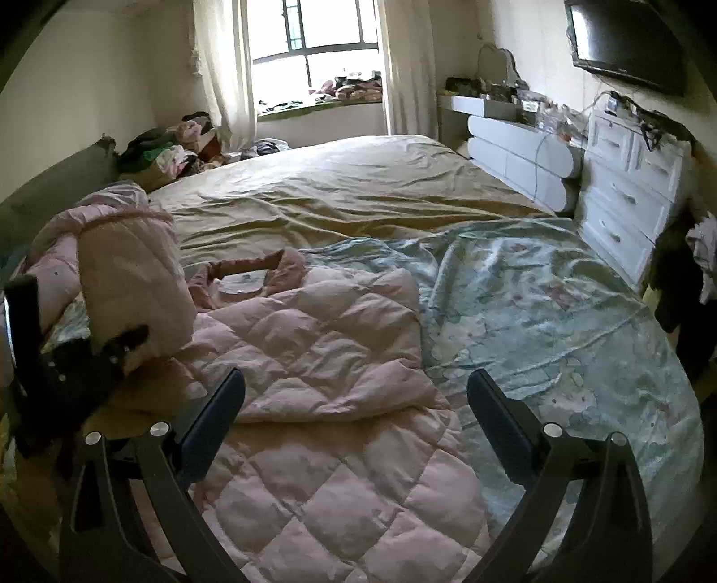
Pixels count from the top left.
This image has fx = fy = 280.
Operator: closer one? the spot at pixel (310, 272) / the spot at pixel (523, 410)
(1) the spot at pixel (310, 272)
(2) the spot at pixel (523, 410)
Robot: 2
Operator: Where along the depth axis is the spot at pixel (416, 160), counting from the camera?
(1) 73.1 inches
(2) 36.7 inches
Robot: 2
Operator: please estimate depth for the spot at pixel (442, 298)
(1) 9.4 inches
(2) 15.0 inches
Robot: 2
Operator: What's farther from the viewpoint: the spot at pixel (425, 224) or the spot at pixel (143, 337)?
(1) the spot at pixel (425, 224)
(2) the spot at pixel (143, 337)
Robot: 1
